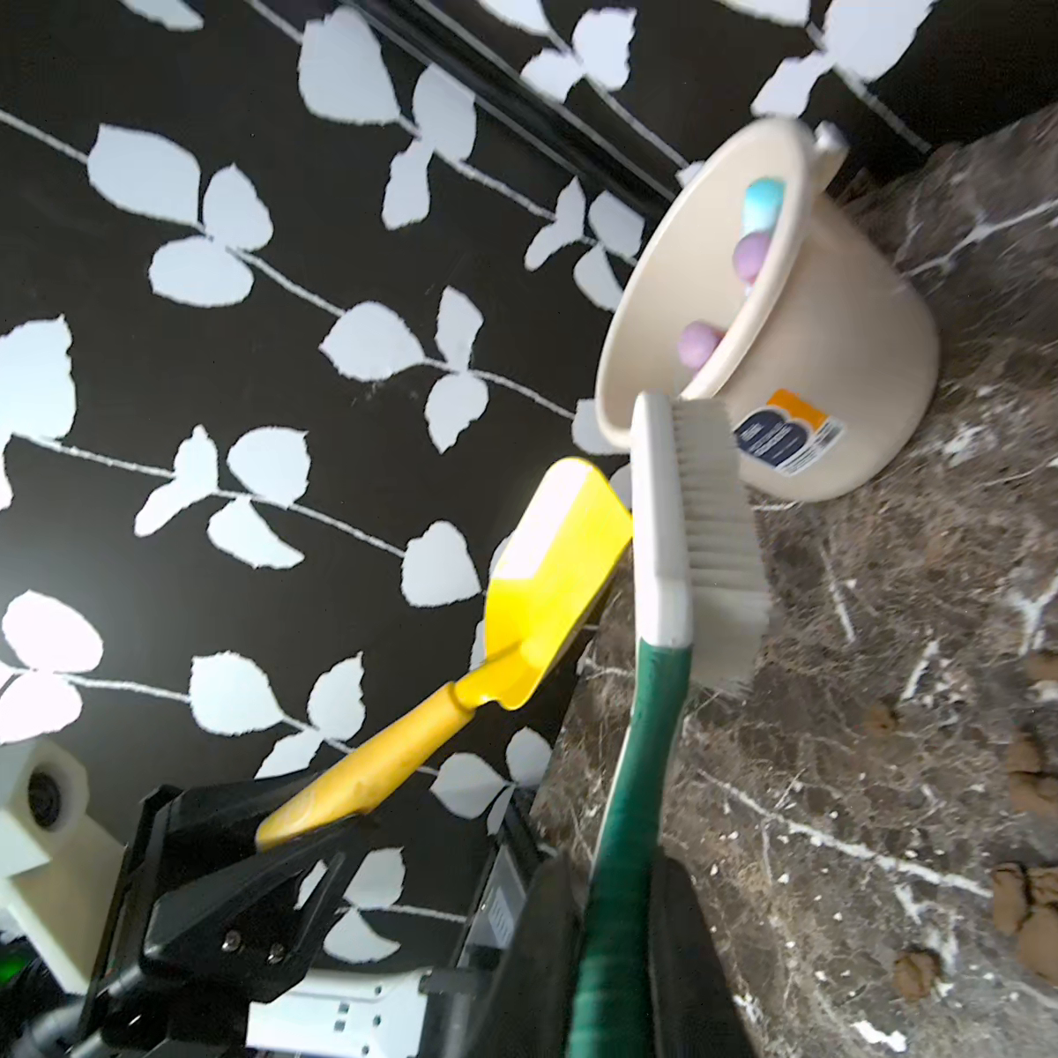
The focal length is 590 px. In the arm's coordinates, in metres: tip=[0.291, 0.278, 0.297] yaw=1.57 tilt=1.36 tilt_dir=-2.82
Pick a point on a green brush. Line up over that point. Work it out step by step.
Green brush: pixel (698, 592)
Where the gripper would land: (609, 881)
Gap right in the picture ≈ 0.014 m
Gap up in the picture ≈ 0.050 m
Picture right, in the arm's axes = (cos(yaw), sin(yaw)) = (cos(1.57), sin(1.57)) = (0.001, 1.000)
Picture up, in the arm's axes = (-sin(yaw), cos(yaw)) = (-1.000, 0.001)
Move = gap right * picture right + gap up * picture up = 0.014 * (0.001, 1.000) + 0.050 * (-1.000, 0.001) = (-0.050, 0.014) m
New position = tip + move = (0.291, 0.278) + (-0.050, 0.014) = (0.241, 0.292) m
Distance to move = sqrt((-0.050)^2 + 0.014^2) = 0.052 m
Lined up to begin with (within 0.02 m)? 0.052 >= 0.02, so no
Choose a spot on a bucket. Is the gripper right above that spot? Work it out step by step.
Bucket: pixel (822, 365)
Where the gripper would land: (609, 881)
Gap right in the picture ≈ -0.009 m, after correcting for the viewing angle (in raw pixels, the point is right of the landing spot)
Gap up in the picture ≈ 0.289 m
Picture right, in the arm's axes = (cos(yaw), sin(yaw)) = (cos(1.57), sin(1.57)) = (0.001, 1.000)
Picture up, in the arm's axes = (-sin(yaw), cos(yaw)) = (-1.000, 0.001)
Move = gap right * picture right + gap up * picture up = -0.009 * (0.001, 1.000) + 0.289 * (-1.000, 0.001) = (-0.289, -0.009) m
New position = tip + move = (0.291, 0.278) + (-0.289, -0.009) = (0.002, 0.269) m
Distance to move = sqrt((-0.289)^2 + (-0.009)^2) = 0.289 m
Lined up (within 0.02 m)? 0.289 >= 0.02, so no
